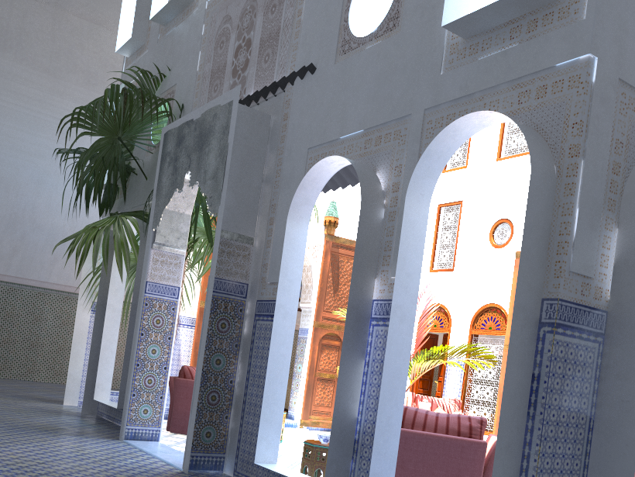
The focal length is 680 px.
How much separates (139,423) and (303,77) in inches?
107

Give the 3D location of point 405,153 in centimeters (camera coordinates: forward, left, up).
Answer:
(335, -42, 39)

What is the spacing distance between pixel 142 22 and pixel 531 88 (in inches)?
203

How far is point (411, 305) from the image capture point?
3.02 metres

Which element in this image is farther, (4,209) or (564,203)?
(4,209)

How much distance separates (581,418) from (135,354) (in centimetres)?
341

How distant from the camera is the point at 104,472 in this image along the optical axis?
3.59m

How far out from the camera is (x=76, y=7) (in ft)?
32.2

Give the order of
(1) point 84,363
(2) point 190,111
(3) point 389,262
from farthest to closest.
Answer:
(1) point 84,363 → (2) point 190,111 → (3) point 389,262

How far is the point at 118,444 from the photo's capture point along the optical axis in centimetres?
464

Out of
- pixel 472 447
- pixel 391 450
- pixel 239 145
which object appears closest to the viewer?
pixel 391 450

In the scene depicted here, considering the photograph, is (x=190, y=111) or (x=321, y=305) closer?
(x=190, y=111)

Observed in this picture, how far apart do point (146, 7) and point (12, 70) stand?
3.47 meters

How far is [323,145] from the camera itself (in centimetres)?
396

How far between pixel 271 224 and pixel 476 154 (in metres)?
5.85

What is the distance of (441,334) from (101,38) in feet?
24.3

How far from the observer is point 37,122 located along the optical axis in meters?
9.62

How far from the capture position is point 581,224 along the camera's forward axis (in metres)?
2.55

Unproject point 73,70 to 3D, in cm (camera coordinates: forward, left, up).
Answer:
(1000, 346, 234)

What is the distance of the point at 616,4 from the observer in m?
2.73

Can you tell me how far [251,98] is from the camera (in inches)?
189

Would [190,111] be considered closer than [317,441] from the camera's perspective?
No

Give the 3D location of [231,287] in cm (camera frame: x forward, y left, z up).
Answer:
(427, 54, -31)
